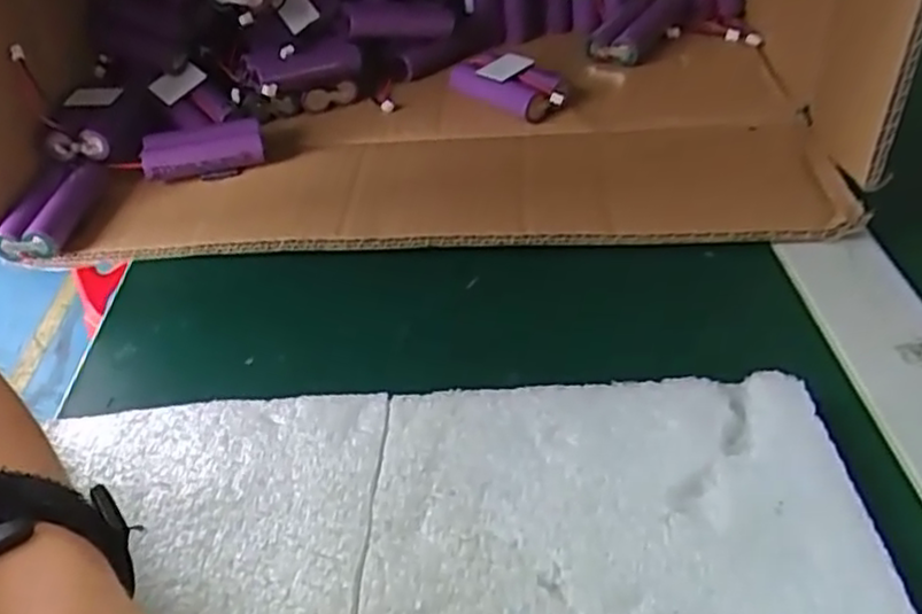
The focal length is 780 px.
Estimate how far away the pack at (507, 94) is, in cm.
45.6
